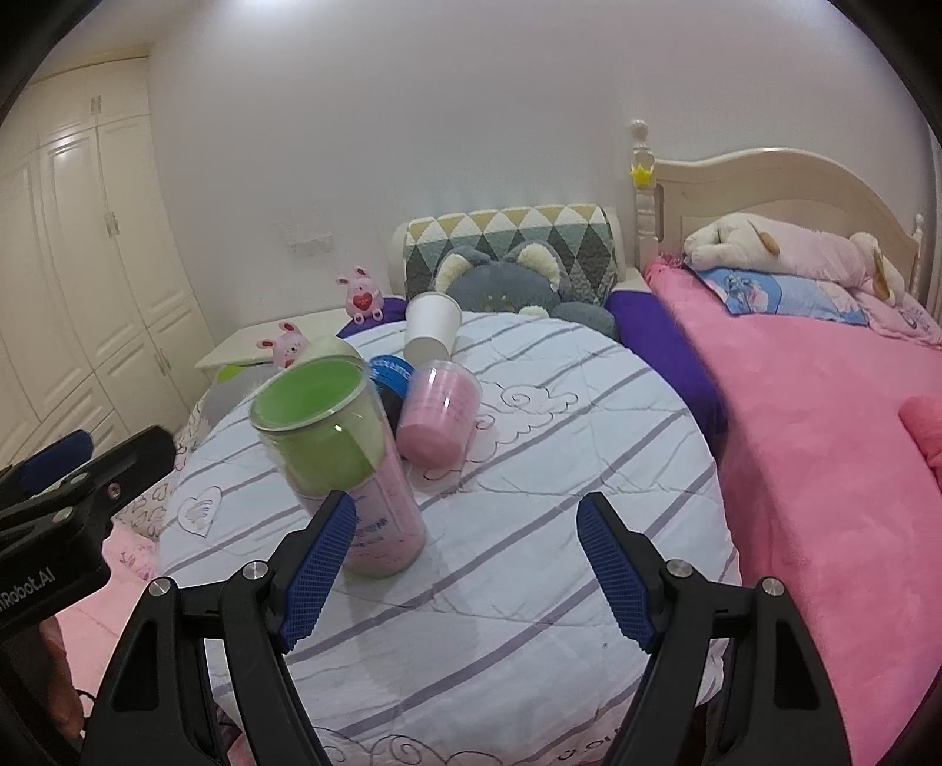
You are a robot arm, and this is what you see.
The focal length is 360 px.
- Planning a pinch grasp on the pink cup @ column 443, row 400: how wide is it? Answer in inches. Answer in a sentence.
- The real-world width of the pink cup @ column 443, row 400 is close to 2.3 inches.
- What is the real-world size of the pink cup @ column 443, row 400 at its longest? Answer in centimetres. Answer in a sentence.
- The estimate for the length of the pink cup @ column 443, row 400 is 8.8 centimetres.
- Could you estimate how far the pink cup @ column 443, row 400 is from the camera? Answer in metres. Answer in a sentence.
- In this image, the depth of the pink cup @ column 443, row 400 is roughly 0.277 metres.
